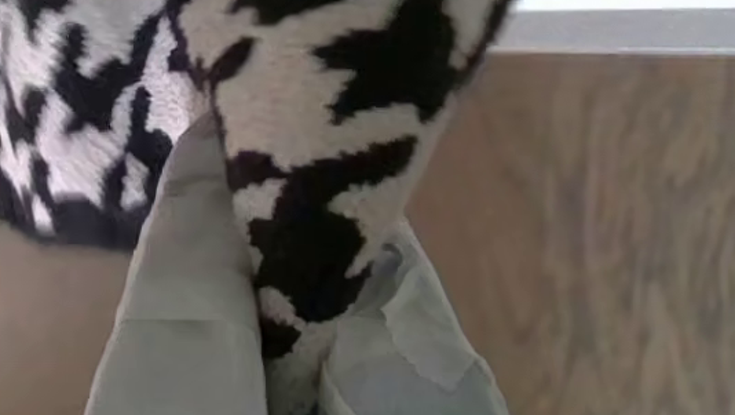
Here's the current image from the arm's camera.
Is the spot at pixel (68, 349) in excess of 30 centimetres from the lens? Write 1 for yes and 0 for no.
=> 1
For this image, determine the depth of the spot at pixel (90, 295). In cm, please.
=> 50.5 centimetres
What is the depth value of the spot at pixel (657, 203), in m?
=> 0.393 metres
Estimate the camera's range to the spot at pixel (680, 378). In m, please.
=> 0.405 metres
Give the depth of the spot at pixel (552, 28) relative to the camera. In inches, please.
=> 13.2 inches
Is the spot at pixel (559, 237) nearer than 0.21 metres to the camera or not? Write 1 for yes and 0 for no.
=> 0
